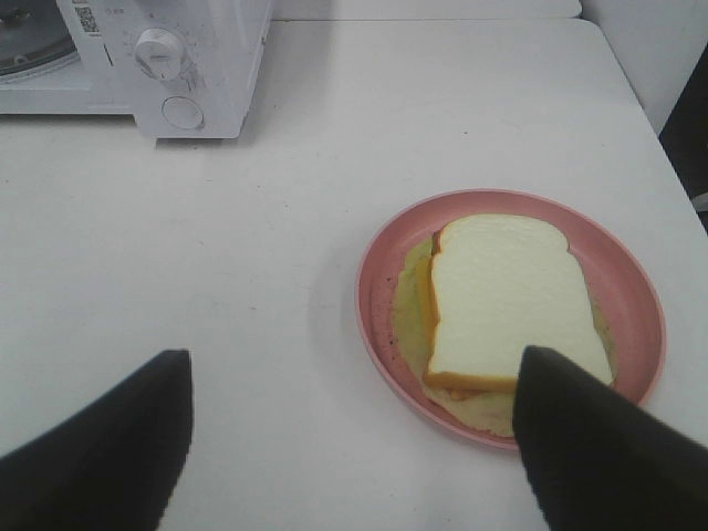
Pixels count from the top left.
The sandwich at (503, 304) has a depth from the camera of 14 inches.
Along the tool axis, the round pink plate at (631, 288) sits beyond the tool tip by 10 inches.
The lateral offset of the round pink plate at (631, 288) from the gripper fingertips is 8 inches right.
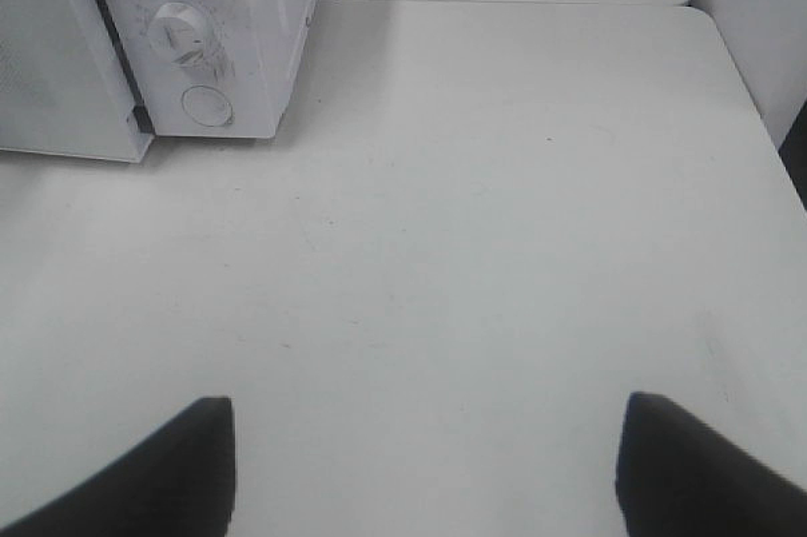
The microwave at (215, 43) has a depth from the camera of 18 inches.
The lateral offset of the microwave at (215, 43) from the gripper fingertips is 5 inches left.
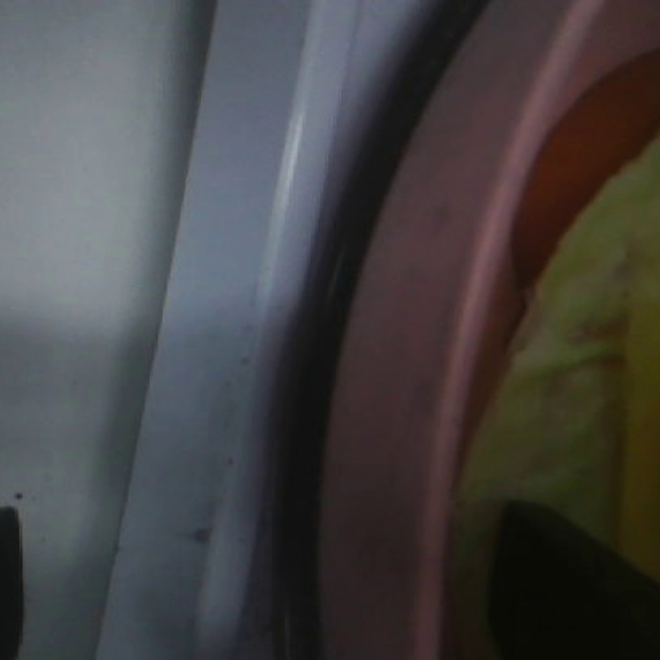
The sandwich at (622, 371) has a depth from the camera of 5 inches.
The lateral offset of the sandwich at (622, 371) from the gripper fingertips is 2 inches right.
